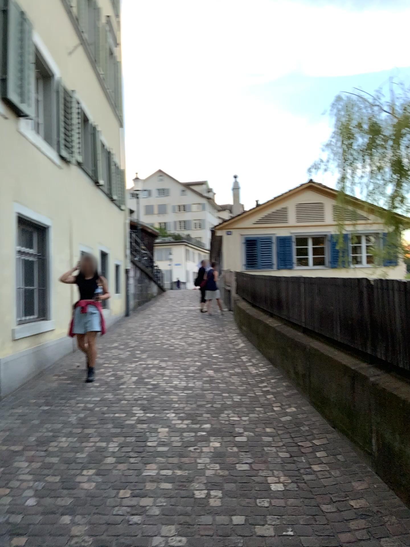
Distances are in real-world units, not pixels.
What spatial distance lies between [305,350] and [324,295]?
0.75 metres

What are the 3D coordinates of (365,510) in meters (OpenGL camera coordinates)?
(0.95, -1.44, -2.71)

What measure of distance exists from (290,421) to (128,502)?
1845 millimetres

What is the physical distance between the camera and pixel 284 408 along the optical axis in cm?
452

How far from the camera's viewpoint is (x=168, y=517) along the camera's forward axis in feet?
8.72

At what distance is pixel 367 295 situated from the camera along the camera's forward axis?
11.1 ft

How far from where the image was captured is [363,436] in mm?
3252

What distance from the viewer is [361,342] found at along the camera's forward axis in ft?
11.5

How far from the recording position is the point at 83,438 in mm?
3830

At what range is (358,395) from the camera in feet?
10.9

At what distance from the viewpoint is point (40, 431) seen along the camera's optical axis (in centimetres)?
398

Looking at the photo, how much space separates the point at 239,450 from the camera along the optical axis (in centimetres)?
357

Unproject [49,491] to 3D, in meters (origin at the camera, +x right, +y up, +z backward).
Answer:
(-1.00, -1.44, -2.94)

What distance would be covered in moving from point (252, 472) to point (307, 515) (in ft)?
1.94

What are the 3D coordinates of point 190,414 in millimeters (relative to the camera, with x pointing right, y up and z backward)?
(-135, -1417, -4406)
